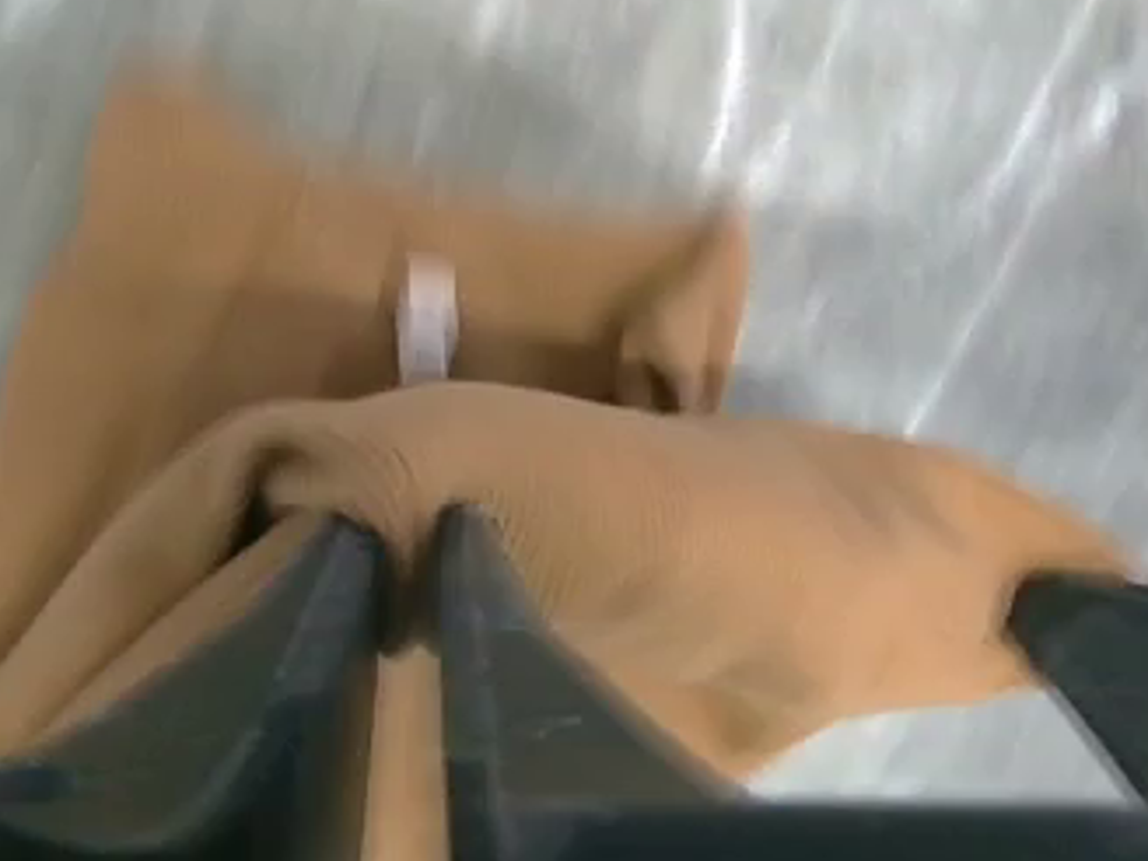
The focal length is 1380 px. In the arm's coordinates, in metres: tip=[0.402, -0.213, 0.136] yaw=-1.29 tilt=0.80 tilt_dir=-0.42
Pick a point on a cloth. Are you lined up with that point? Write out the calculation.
Cloth: at (736, 645)
Spot straight below the gripper: (65, 303)
Error right in the picture ≈ 0.077 m
Error up in the picture ≈ -0.047 m
Picture right, in the arm's axes = (cos(yaw), sin(yaw)) = (cos(-1.29), sin(-1.29)) = (0.277, -0.961)
Picture up, in the arm's axes = (-sin(yaw), cos(yaw)) = (0.961, 0.277)
Move = error right × picture right + error up × picture up = 0.077 × (0.277, -0.961) + (-0.047) × (0.961, 0.277) = (-0.024, -0.087) m
Goal = tip + move = (0.402, -0.213) + (-0.024, -0.087) = (0.378, -0.300) m
Distance to move = √((-0.024)² + (-0.087)²) = 0.090 m
Lined up (within 0.02 m)? 0.090 ≥ 0.02, so no
